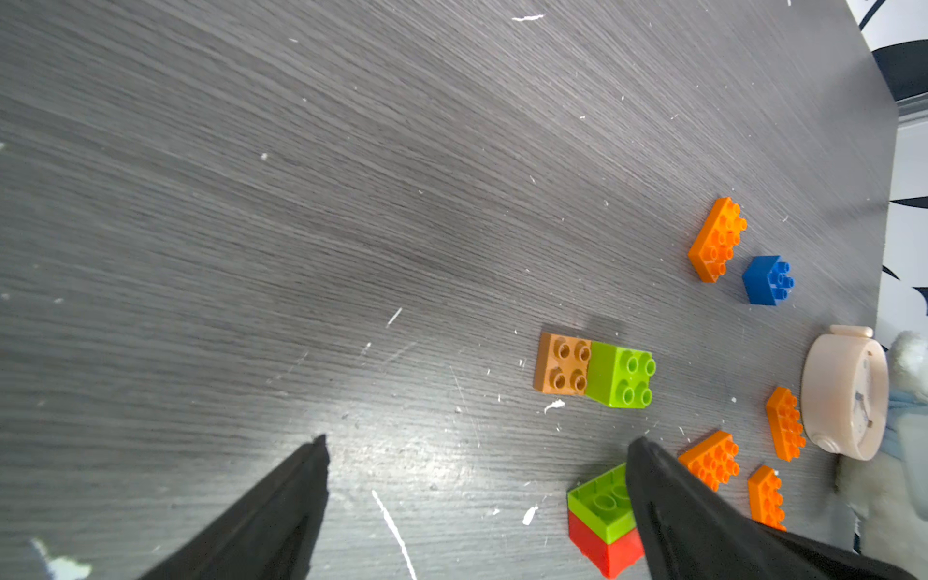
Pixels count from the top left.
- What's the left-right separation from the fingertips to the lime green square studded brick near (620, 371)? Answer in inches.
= 3.4 right
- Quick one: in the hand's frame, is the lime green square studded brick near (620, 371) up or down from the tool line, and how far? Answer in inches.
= 1.5 down
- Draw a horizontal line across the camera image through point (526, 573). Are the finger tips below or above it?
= above
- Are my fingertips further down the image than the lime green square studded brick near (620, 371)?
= yes
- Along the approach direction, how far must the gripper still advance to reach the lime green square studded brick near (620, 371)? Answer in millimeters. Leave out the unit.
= 81
